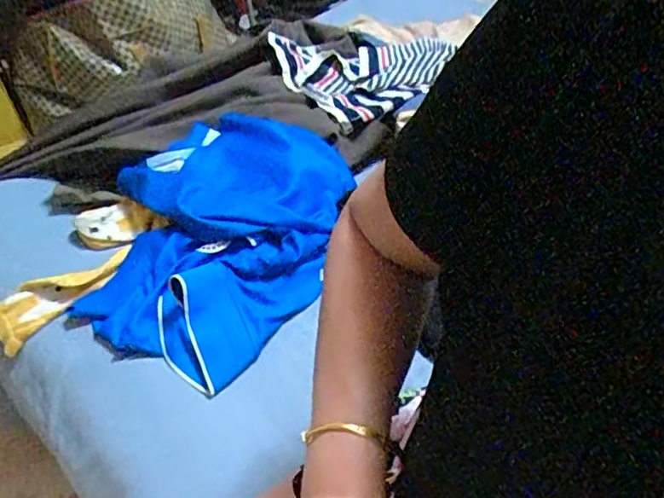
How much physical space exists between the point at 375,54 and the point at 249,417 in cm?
72.0

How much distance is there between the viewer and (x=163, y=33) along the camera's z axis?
1610 millimetres

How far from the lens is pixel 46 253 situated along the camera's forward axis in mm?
854

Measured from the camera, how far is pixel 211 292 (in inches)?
28.68

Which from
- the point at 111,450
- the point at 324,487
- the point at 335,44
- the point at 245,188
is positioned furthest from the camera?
the point at 335,44

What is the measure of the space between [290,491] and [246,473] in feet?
0.432

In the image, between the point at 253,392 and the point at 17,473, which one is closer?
the point at 253,392

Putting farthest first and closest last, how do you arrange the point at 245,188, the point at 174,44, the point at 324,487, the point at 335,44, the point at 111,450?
the point at 174,44
the point at 335,44
the point at 245,188
the point at 111,450
the point at 324,487

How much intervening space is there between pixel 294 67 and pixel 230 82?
0.382 ft

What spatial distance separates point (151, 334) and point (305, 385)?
0.205 metres

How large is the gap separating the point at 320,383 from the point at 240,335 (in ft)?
1.039

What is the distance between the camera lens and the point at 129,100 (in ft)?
3.069

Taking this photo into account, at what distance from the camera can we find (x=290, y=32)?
40.80 inches

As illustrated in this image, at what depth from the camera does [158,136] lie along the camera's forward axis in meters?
0.891

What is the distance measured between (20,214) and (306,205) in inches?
18.02

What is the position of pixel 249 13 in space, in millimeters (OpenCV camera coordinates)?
(-336, -958, 2366)

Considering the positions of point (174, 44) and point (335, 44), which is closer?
point (335, 44)

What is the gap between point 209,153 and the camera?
852mm

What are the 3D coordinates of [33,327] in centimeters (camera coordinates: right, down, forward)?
(-39.7, 10.5, 77.4)

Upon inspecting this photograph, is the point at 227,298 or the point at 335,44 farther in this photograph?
the point at 335,44

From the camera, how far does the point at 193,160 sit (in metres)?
0.840

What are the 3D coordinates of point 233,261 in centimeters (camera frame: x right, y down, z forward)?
(-13.3, 1.7, 78.3)

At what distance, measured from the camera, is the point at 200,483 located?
622 mm
